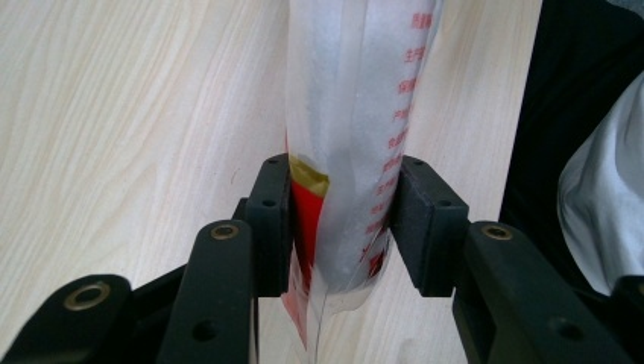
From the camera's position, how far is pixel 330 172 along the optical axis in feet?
0.26

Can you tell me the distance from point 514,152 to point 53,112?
394 millimetres

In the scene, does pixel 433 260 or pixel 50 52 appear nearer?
pixel 433 260

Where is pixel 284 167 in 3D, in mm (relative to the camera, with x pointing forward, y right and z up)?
(100, -11, 4)

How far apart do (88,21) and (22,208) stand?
6.00 inches

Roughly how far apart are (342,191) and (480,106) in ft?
0.65

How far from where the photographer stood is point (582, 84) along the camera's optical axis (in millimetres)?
314

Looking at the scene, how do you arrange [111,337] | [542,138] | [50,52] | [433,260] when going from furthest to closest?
[542,138]
[50,52]
[433,260]
[111,337]

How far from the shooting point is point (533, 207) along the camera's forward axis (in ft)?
0.98

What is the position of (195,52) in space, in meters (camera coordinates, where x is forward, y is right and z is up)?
(0.253, -0.098, 0.100)

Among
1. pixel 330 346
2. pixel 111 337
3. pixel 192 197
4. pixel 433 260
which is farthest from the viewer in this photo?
pixel 192 197

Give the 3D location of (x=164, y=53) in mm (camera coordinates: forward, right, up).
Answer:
(253, -121, 99)

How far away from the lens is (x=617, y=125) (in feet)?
0.86

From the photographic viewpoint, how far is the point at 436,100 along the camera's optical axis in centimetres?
23.8

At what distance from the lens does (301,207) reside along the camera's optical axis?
89 mm

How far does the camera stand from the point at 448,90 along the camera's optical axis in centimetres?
24.0

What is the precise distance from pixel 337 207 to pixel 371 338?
152mm

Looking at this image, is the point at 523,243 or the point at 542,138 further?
the point at 542,138

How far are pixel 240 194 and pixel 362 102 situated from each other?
17.0 centimetres

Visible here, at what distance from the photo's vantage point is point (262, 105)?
0.792 ft

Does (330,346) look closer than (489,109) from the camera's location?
Yes

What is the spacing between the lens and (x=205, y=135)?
0.24 m

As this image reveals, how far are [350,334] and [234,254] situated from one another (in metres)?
0.16
